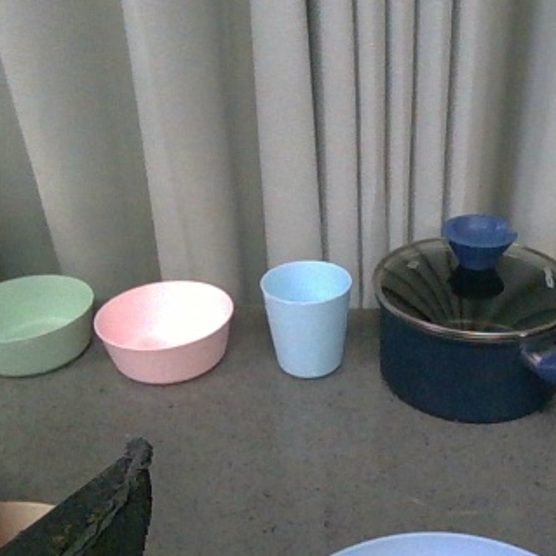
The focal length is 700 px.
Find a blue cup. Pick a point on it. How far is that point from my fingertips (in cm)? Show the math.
Where the fingertips would meet: at (429, 474), depth ≈ 10.0 cm
Blue cup: at (302, 283), depth ≈ 64.6 cm
Forward = object depth - fingertip depth = 64.6 - 10.0 = 54.6 cm
Right of the fingertips ≈ -7.6 cm
Down from the fingertips ≈ -5.5 cm
Straight-line distance = √(forward² + right² + down²) = √(54.6² + (-7.6)² + (-5.5)²) = 55.4 cm
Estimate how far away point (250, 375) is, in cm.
61.6
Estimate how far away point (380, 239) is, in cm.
67.4
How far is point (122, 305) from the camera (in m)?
0.647
